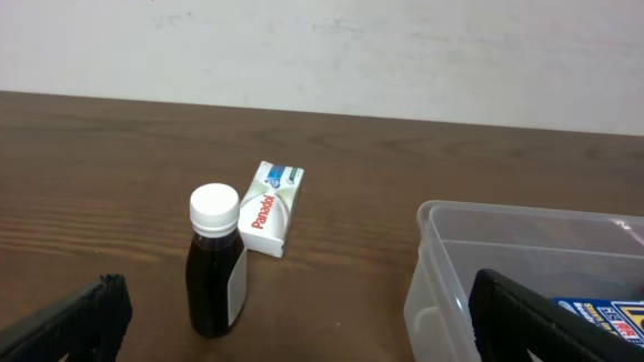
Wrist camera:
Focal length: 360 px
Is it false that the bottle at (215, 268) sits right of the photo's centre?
Yes
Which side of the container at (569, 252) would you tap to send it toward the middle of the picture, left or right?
Right
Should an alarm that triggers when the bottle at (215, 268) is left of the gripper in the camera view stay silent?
No
